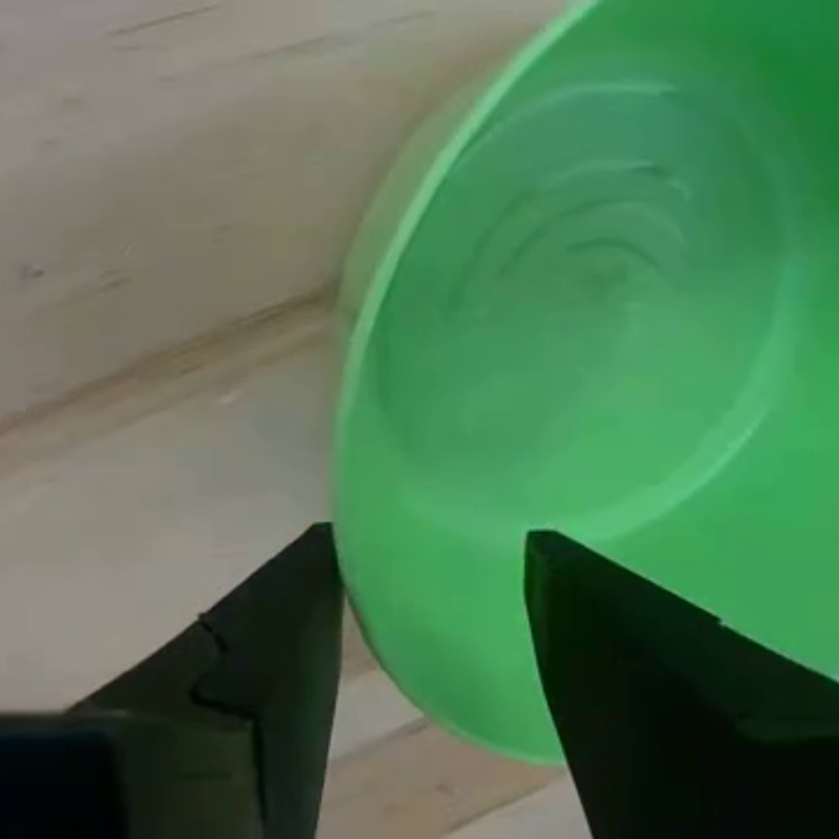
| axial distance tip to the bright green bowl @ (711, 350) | 4.5 centimeters. |
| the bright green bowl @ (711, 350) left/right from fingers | 5.6 centimeters to the right. |
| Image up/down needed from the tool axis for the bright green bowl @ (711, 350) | Up. |
